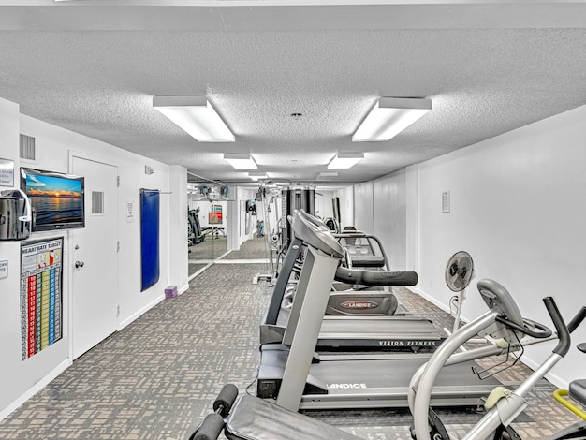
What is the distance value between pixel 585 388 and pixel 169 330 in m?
4.17

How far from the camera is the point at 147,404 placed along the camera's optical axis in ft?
9.31

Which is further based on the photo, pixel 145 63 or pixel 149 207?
pixel 149 207

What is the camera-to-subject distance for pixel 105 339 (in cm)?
426

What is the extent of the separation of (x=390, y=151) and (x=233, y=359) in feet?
11.4

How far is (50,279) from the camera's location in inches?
130

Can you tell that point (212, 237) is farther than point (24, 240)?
Yes

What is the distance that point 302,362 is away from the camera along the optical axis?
7.47 feet

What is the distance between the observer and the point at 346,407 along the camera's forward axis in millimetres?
2689

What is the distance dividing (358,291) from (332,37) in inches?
142

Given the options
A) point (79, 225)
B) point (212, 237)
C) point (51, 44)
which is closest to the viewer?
point (51, 44)

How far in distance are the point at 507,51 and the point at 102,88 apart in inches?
97.7

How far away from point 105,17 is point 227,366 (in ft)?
10.0

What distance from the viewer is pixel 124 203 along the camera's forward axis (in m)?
4.84

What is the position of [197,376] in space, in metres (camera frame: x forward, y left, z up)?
(3.31, 0.88, -1.45)

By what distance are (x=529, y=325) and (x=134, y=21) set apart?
235 centimetres

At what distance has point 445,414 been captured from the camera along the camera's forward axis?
8.97 ft

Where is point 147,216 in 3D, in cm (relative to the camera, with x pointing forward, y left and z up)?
(558, 227, 5)

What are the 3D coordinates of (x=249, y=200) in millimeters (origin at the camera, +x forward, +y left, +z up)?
(14211, 1725, 760)

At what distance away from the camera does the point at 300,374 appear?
230 cm

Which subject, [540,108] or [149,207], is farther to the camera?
[149,207]

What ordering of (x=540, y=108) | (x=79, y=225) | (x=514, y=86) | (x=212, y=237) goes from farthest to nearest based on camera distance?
(x=212, y=237) > (x=79, y=225) > (x=540, y=108) > (x=514, y=86)

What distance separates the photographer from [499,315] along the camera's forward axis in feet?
5.78
